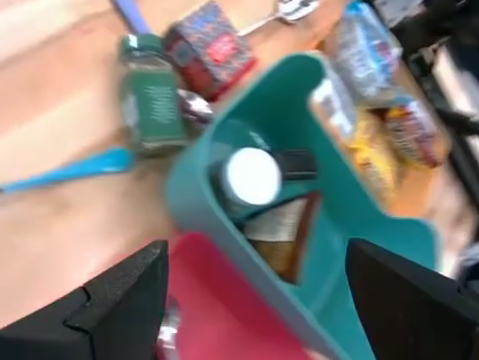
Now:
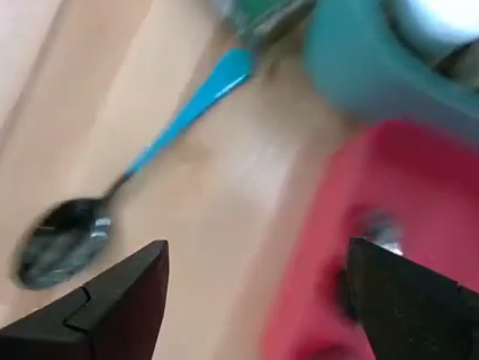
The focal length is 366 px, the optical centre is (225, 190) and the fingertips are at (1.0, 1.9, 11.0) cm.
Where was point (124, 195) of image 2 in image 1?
out of view
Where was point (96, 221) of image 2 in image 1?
out of view
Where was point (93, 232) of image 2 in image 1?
out of view
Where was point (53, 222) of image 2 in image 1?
out of view
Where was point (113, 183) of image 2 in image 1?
out of view
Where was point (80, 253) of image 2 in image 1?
out of view
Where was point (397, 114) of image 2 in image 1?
[204, 232]
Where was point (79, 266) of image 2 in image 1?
out of view
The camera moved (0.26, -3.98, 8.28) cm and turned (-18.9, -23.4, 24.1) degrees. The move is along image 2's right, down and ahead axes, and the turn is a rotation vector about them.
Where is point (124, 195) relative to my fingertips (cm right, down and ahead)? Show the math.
Match in image 1: out of view, so can't triangulate
Estimated depth ≈ 23.9 cm
Right of the camera = (x - centre x) * depth / focal length = (124 - 225) * 23.9 / 366 = -6.6 cm
Down from the camera = (y - centre y) * depth / focal length = (195 - 190) * 23.9 / 366 = 0.3 cm
Offset = (right, down, depth) - fingertips = (-6.6, 0.3, 23.9) - (1.0, 1.9, 11.0) = (-7.6, -1.6, 12.9) cm
Would closing now pinch that exact spot? no
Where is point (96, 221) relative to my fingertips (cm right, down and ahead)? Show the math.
Match in image 1: out of view, so can't triangulate
Estimated depth ≈ 22.7 cm
Right of the camera = (x - centre x) * depth / focal length = (96 - 225) * 22.7 / 366 = -8.0 cm
Down from the camera = (y - centre y) * depth / focal length = (221 - 190) * 22.7 / 366 = 1.9 cm
Offset = (right, down, depth) - fingertips = (-8.0, 1.9, 22.7) - (1.0, 1.9, 11.0) = (-9.0, 0.0, 11.7) cm
Would closing now pinch that exact spot? no
